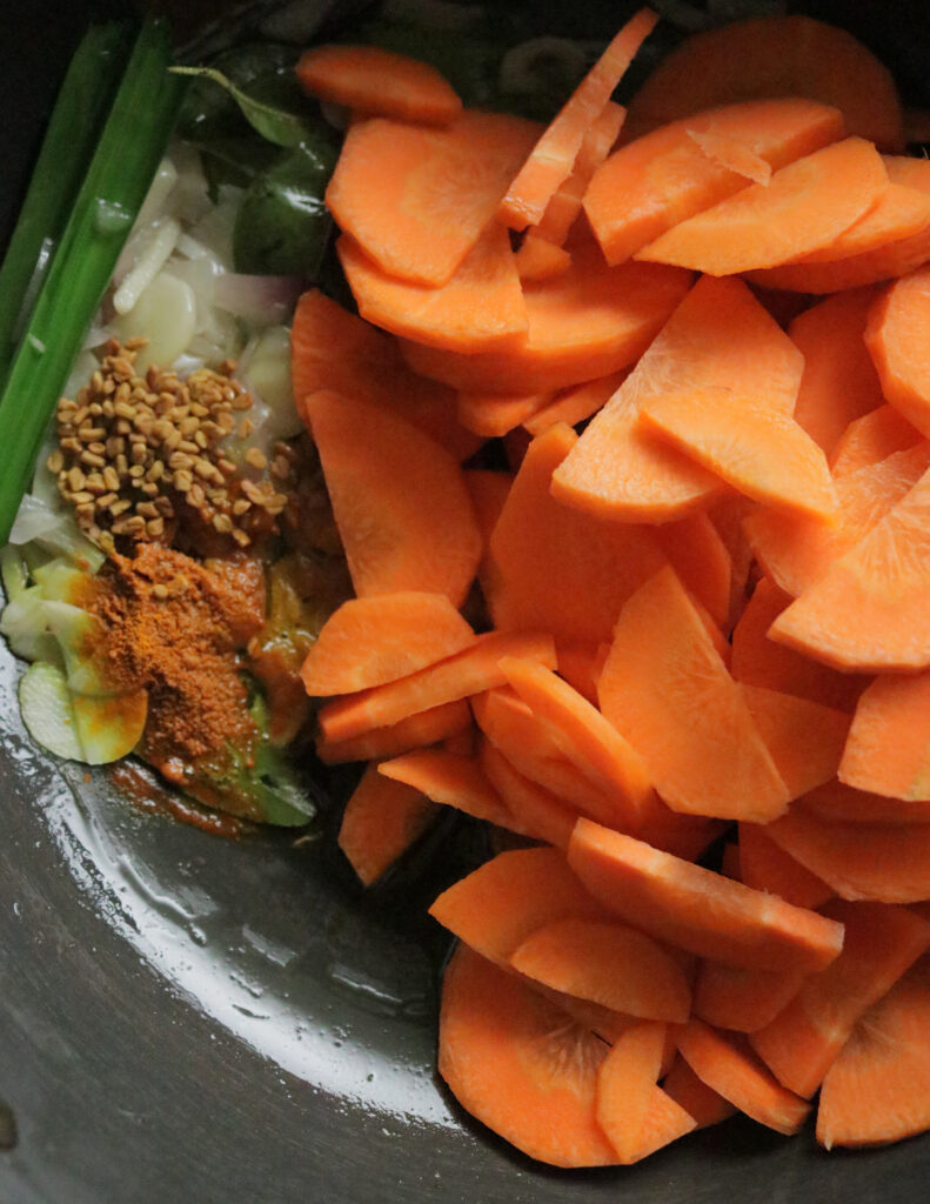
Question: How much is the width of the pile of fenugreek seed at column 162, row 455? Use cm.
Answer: 4.3 cm

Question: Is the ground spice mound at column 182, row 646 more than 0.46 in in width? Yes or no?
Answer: yes

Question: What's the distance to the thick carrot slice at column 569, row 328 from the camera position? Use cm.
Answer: 26.8 cm

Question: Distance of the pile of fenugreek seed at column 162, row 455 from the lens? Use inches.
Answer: 11.3 in

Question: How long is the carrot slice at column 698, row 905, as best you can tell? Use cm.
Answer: 4.6 cm

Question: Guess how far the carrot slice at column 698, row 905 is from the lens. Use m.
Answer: 0.257 m

